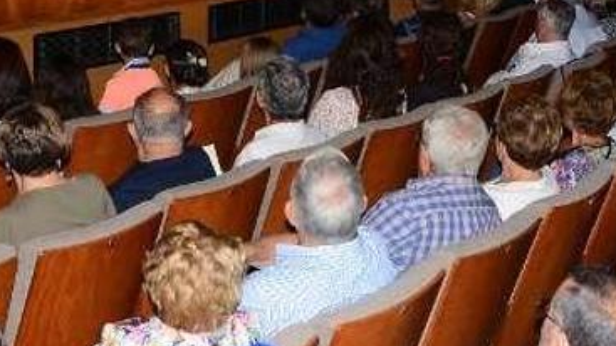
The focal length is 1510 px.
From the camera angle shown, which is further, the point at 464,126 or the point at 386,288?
the point at 464,126

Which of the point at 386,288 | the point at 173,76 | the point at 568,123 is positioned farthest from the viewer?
the point at 173,76

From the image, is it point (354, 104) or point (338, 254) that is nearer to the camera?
point (338, 254)

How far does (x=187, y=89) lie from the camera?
6.05m

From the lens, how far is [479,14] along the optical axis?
27.1 feet

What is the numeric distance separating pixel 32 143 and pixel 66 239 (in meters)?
0.69

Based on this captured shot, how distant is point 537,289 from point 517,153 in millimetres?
397

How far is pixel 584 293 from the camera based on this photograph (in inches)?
99.9

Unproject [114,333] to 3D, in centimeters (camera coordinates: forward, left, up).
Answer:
(288, 37, -30)

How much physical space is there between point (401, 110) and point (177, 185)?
4.52ft

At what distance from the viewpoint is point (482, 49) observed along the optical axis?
284 inches

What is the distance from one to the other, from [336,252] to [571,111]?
1.50 metres

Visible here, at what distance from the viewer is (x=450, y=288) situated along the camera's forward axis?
10.6ft

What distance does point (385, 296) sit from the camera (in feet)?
9.62

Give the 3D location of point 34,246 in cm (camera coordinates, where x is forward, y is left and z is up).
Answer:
(322, 58, -16)

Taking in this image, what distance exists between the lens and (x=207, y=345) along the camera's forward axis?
283 cm

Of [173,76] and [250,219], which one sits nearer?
[250,219]

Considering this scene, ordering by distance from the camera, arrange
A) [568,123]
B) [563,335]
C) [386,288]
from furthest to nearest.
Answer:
[568,123], [386,288], [563,335]

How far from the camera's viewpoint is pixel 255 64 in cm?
585

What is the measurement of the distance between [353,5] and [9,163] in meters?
3.21

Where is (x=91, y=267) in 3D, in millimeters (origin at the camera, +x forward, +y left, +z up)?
(3384, 484, -211)

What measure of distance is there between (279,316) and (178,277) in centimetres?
56

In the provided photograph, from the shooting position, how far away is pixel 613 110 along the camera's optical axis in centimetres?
461
